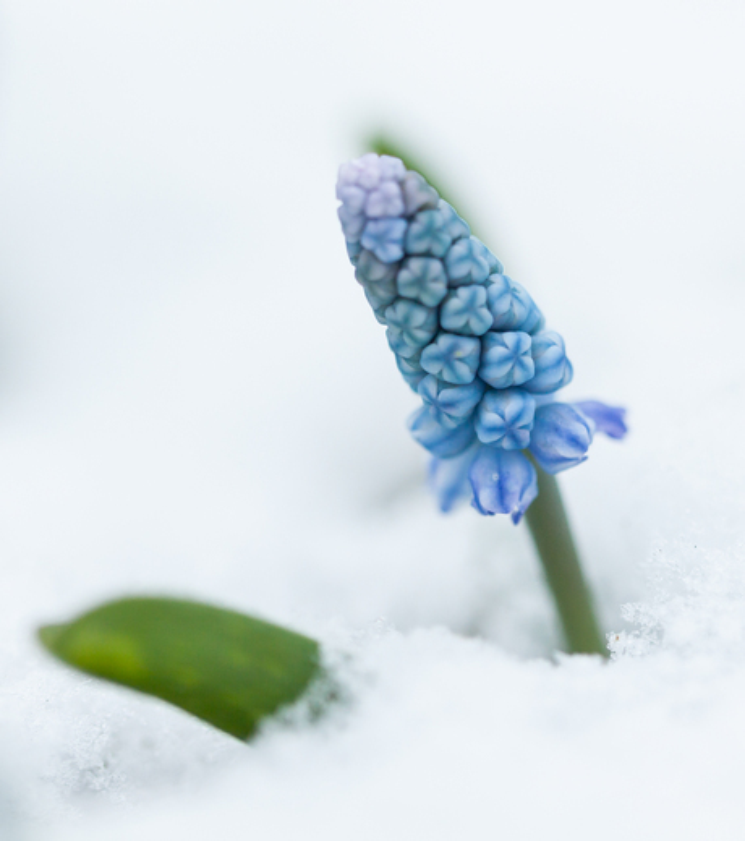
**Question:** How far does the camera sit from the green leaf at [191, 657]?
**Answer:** 11.2 cm

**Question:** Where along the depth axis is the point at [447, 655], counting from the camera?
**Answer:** 12.7 cm

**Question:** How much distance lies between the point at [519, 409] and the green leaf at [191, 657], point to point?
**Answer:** 3.7 cm

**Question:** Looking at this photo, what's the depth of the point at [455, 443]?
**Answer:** 13.7 cm

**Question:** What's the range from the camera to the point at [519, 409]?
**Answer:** 12.8 cm

